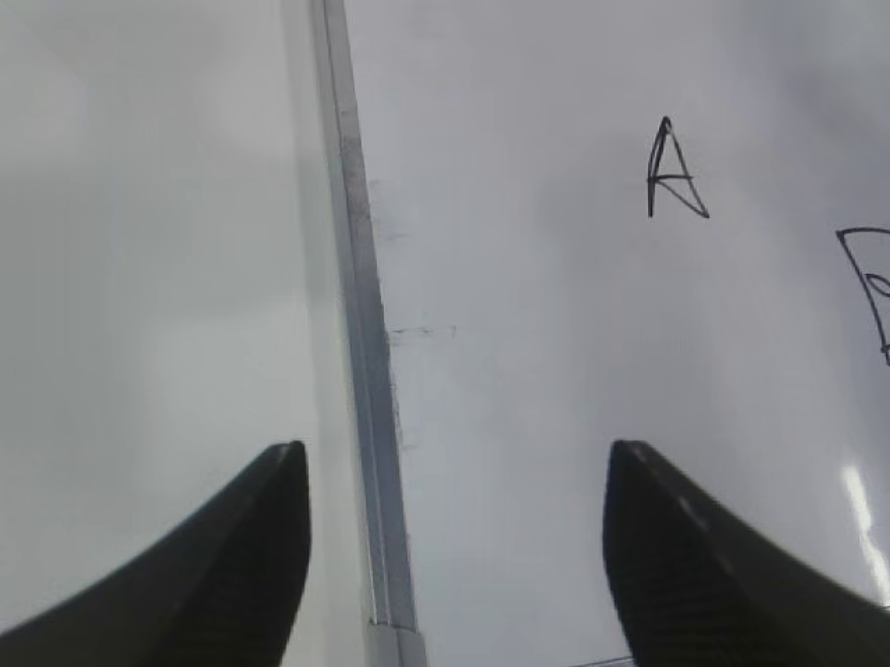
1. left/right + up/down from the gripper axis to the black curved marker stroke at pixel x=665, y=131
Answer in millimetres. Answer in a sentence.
Aligning the claw with the black curved marker stroke at pixel x=665, y=131 in the tool frame takes 121 mm right and 28 mm up.
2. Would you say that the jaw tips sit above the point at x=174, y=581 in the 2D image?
Yes.
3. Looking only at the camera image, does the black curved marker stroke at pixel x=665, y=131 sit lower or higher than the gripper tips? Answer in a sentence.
The black curved marker stroke at pixel x=665, y=131 is higher in the camera image.
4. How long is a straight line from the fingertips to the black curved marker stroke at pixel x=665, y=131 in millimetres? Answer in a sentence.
Measured at the fingertips, my distance to the black curved marker stroke at pixel x=665, y=131 is 327 mm.
